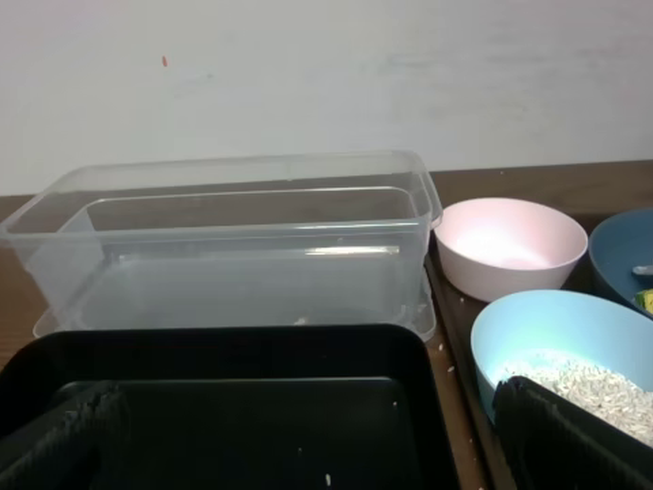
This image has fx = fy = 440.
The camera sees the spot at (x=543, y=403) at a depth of 3 in.
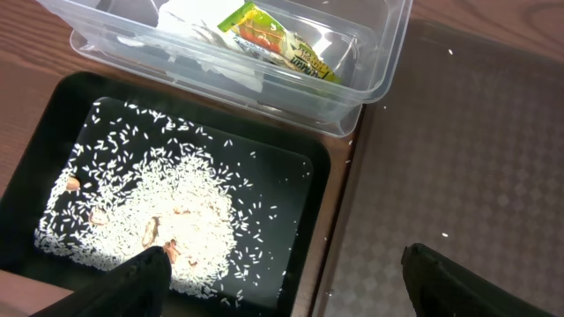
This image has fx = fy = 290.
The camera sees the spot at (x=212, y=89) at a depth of 12 in.
